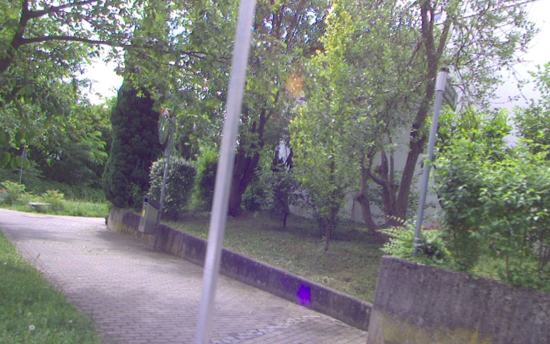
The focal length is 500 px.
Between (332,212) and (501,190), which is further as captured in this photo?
(332,212)

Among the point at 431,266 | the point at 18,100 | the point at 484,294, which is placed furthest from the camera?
the point at 18,100

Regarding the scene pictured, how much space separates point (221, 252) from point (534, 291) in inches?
240

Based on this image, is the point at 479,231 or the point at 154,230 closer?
the point at 479,231

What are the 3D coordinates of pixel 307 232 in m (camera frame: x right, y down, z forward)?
(0.79, 1.42, 12.11)

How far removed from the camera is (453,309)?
473 centimetres

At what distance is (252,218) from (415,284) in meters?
9.93

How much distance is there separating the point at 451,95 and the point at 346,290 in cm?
292

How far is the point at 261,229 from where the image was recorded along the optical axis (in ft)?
40.1

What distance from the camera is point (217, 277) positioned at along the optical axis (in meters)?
8.94

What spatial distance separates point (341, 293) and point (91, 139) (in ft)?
97.7

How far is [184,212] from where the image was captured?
1490 cm

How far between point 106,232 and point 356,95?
967cm

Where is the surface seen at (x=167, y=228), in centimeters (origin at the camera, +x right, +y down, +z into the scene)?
(-258, 132, 1196)

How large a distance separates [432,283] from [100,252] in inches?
294

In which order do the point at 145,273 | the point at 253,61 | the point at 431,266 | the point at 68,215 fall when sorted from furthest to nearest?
the point at 68,215 > the point at 145,273 > the point at 431,266 > the point at 253,61

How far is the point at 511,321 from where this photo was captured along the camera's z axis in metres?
4.48

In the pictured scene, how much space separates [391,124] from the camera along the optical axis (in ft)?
26.8

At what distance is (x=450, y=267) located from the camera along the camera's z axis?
17.1 ft

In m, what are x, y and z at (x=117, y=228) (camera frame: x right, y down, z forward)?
(-4.82, 1.68, 15.20)

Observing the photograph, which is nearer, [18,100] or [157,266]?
[18,100]

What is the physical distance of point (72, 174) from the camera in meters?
31.5

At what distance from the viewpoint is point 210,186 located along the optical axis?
656 inches
